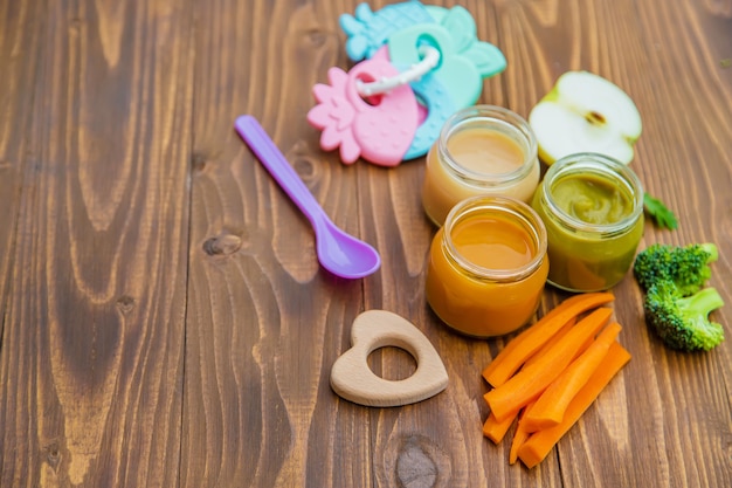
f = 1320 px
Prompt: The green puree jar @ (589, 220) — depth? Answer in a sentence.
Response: The range from the camera to the green puree jar @ (589, 220) is 69.9 centimeters.

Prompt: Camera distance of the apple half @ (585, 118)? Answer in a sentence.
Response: The apple half @ (585, 118) appears at a camera distance of 76.0 centimeters.

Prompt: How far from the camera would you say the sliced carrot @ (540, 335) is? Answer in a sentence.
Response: From where the picture was taken, the sliced carrot @ (540, 335) is about 68.9 centimeters away.

